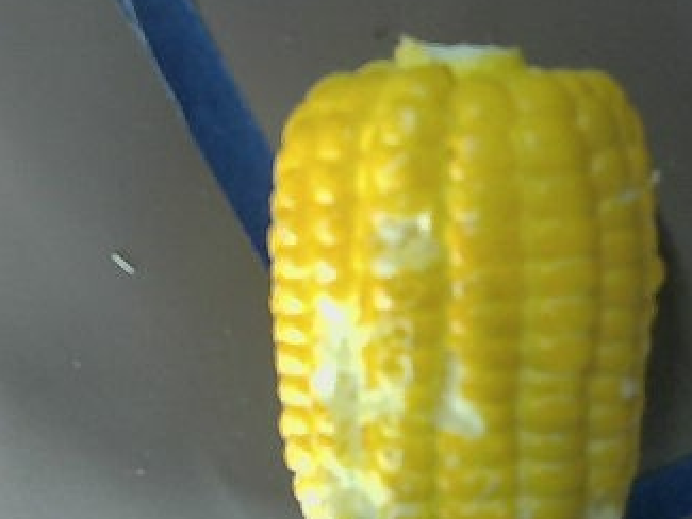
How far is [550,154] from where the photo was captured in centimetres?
10.7

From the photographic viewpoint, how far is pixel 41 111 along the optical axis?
15.7 cm

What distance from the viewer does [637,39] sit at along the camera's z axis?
15.2 cm

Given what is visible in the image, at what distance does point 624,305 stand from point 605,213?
11 millimetres

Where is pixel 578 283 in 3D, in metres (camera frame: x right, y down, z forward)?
(0.025, 0.003, 0.108)

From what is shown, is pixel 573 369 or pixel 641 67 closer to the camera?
pixel 573 369

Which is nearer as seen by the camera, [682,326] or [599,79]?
[599,79]

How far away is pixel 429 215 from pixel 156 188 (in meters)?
0.066

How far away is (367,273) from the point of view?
0.359ft

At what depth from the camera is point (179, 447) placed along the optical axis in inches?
6.63

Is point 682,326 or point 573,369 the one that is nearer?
point 573,369

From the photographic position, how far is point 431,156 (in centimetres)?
10.7

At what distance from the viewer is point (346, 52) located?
154mm

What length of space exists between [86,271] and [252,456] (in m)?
0.042

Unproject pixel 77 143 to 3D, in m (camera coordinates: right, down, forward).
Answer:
(-0.043, -0.019, 0.158)

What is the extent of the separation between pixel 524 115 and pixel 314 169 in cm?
2.5

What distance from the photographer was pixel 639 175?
11.4 cm

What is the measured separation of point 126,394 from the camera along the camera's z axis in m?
0.167

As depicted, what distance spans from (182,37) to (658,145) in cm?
7.7

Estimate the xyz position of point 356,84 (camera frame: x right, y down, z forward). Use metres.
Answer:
(0.001, -0.021, 0.117)
